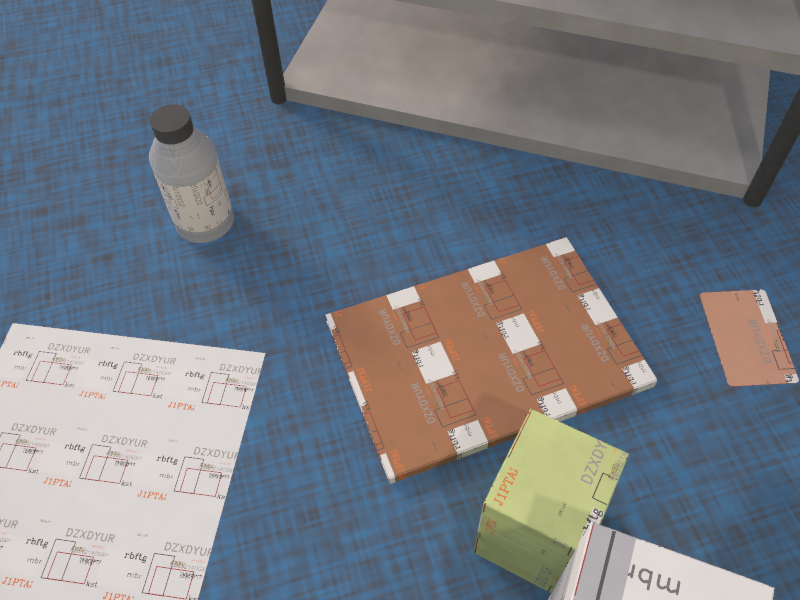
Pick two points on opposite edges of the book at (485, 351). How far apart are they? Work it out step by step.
True span ~ 21.4 cm
Endpoints: (357, 399), (610, 306)
Apparent span = sqrt((610 - 357)**2 + (399 - 306)**2) = 270 px
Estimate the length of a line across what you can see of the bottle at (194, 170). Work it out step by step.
True span ~ 4.9 cm
Endpoints: (158, 183), (218, 163)
Apparent span = sqrt((218 - 158)**2 + (183 - 163)**2) = 63 px
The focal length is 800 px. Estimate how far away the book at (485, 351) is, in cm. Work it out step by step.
Depth = focal length * true span / apparent span = 800 * 21.4 / 270 = 63.4 cm
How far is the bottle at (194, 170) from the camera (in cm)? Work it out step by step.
Depth = focal length * true span / apparent span = 800 * 4.9 / 63 = 62.2 cm
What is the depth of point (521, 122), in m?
0.74
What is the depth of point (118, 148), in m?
0.76
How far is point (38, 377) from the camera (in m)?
0.62
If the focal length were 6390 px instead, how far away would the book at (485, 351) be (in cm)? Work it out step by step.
Depth = focal length * true span / apparent span = 6390 * 21.4 / 270 = 506.5 cm
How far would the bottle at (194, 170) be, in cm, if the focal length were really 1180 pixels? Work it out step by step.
Depth = focal length * true span / apparent span = 1180 * 4.9 / 63 = 91.8 cm
